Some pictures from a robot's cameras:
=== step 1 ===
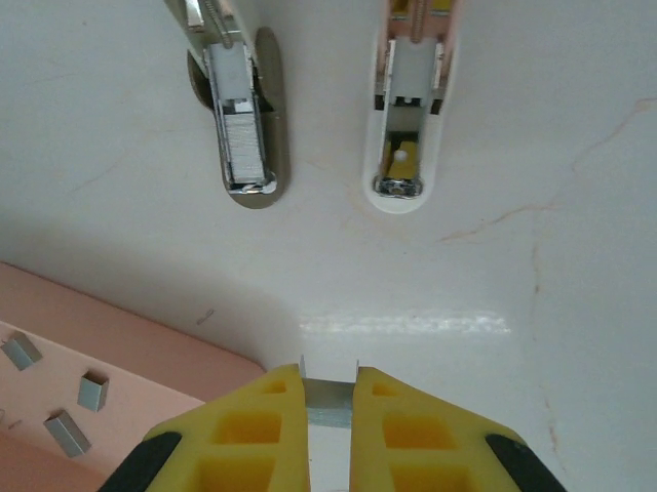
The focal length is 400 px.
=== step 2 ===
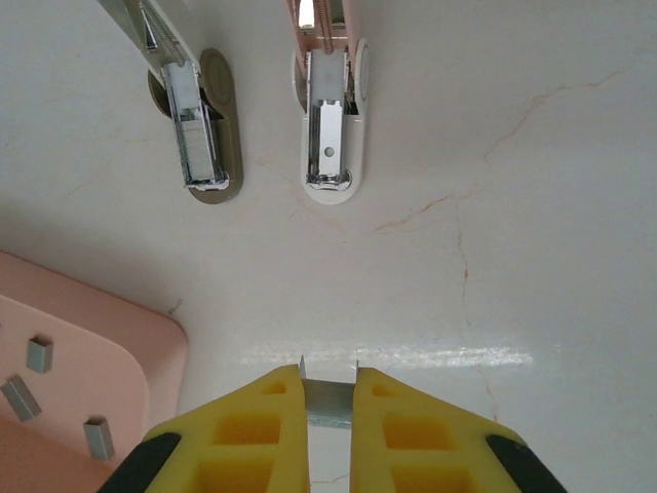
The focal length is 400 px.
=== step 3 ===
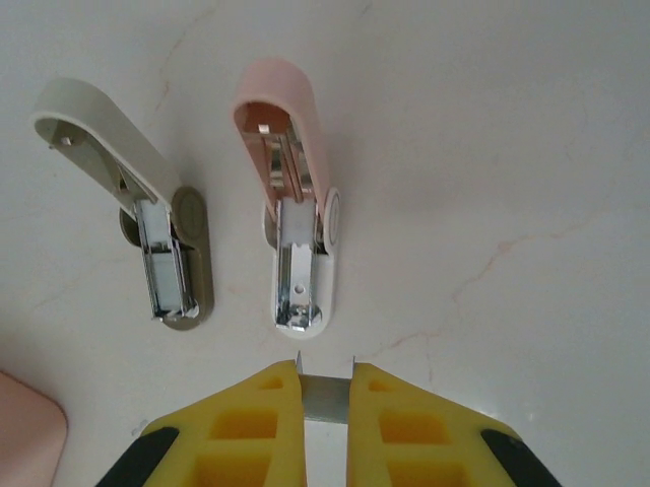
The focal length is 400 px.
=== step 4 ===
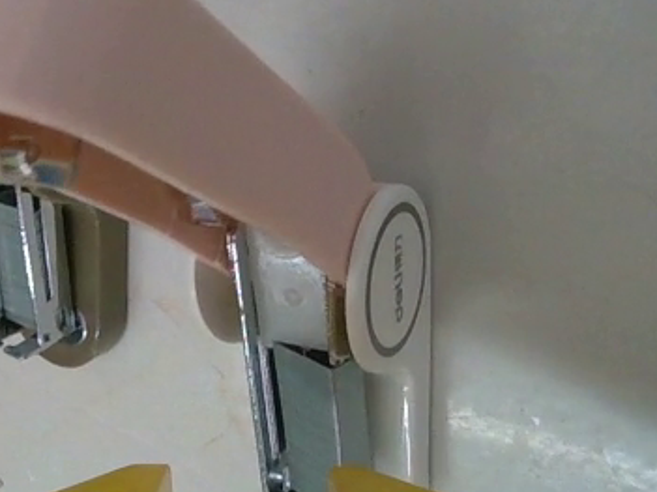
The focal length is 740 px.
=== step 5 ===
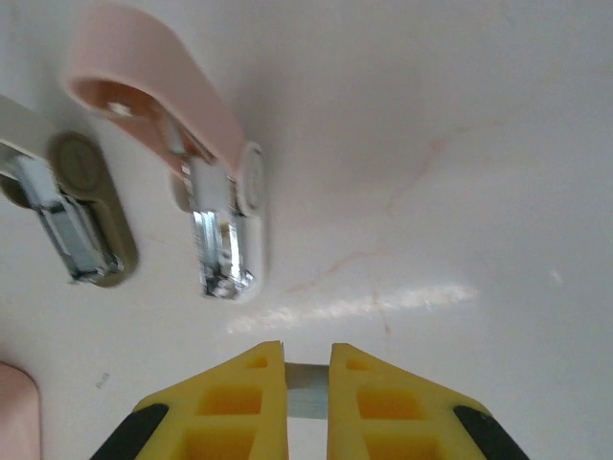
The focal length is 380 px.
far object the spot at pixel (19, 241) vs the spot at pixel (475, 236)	the spot at pixel (19, 241)
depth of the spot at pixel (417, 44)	12.0 cm
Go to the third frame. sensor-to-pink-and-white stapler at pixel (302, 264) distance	16.0 cm
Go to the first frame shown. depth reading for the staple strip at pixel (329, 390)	9.2 cm
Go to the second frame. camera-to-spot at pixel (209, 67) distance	16.3 cm
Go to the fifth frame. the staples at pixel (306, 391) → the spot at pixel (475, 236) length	8.5 cm
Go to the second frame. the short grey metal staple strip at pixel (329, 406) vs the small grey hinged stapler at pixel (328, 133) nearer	the short grey metal staple strip
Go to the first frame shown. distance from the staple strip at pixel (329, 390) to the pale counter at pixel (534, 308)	11.6 cm
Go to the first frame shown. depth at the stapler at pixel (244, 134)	14.8 cm
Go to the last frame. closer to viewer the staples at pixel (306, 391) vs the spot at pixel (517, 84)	the staples at pixel (306, 391)
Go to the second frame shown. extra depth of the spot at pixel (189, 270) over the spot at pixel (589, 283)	4.3 cm
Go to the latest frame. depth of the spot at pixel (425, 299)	14.9 cm
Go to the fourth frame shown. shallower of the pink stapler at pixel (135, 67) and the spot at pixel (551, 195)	the pink stapler at pixel (135, 67)
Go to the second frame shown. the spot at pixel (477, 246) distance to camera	17.5 cm
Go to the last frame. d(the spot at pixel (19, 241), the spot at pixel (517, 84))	21.7 cm
